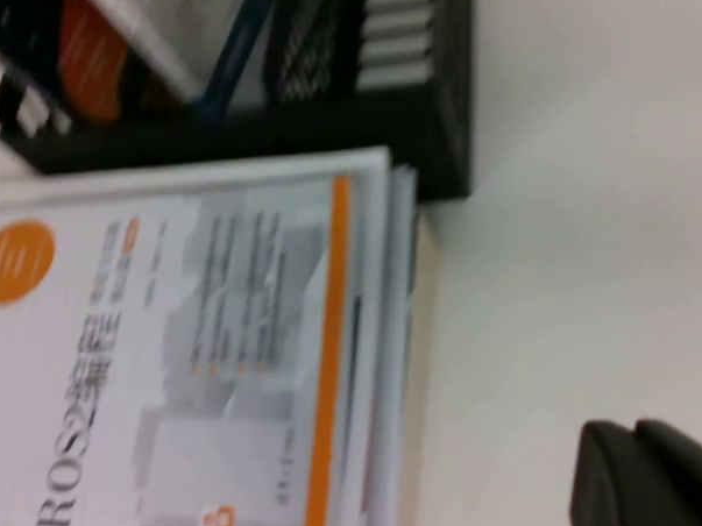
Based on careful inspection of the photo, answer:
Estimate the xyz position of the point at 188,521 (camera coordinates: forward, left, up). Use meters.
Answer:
(0.290, 0.067, -0.107)

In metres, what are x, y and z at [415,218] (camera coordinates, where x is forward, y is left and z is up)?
(0.354, -0.032, 0.022)

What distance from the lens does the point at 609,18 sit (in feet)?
1.379

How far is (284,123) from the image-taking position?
34.8cm

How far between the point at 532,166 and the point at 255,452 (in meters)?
0.214

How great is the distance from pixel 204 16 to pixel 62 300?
0.568 ft

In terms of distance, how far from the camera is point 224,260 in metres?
0.345

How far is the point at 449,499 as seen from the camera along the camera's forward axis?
323mm

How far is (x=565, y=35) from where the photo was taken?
1.390 feet

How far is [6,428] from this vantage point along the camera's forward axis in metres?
0.334

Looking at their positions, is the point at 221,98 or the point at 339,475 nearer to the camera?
the point at 339,475

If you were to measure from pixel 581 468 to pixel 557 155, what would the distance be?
11.70 inches

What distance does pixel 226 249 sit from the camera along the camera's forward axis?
347 millimetres

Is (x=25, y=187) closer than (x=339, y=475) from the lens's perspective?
No

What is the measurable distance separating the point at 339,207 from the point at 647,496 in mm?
260

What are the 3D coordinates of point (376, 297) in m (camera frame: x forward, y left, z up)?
(0.313, -0.011, -0.015)

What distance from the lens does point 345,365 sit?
0.990 feet

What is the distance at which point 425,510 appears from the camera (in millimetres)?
324

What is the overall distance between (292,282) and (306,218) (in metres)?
0.034

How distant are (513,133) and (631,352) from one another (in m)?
0.142
